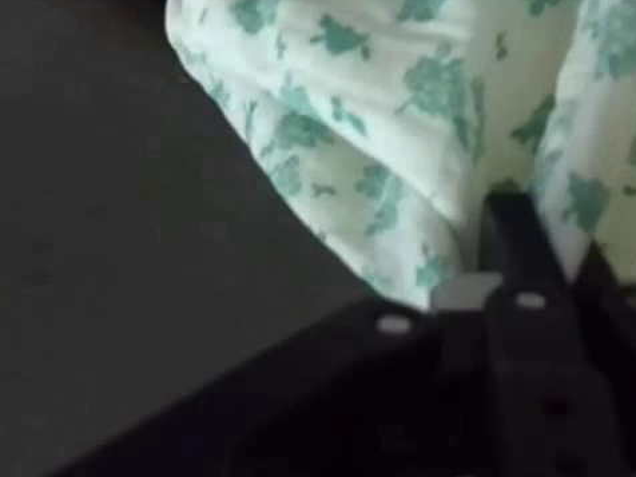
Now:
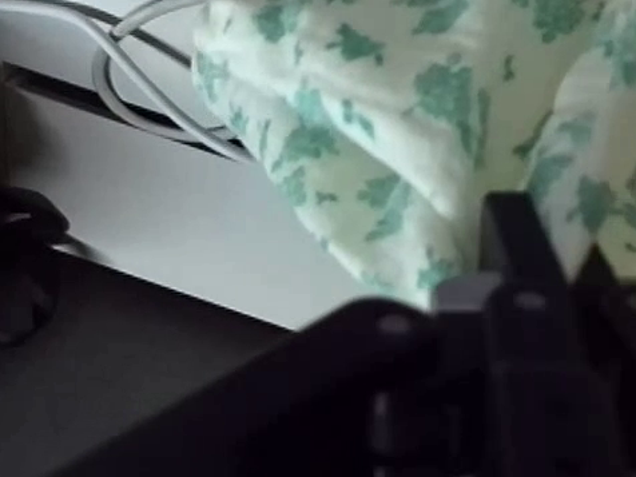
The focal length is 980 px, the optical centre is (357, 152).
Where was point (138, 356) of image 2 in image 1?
out of view
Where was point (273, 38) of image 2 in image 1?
moved
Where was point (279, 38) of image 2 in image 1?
moved
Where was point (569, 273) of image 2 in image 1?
on the gripper
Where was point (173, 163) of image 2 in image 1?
out of view
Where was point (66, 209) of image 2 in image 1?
out of view
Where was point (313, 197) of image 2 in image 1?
moved
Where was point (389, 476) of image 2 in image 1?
on the gripper
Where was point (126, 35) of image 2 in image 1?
out of view
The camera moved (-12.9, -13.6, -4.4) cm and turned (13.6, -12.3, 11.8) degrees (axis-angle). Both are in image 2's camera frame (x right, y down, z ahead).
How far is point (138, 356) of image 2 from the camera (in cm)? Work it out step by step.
Same point in image 1: out of view, so can't triangulate
Estimated depth: about 74.9 cm
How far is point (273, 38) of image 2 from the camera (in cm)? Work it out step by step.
Same point in image 1: it moved, so can't triangulate
Estimated depth: about 18.2 cm
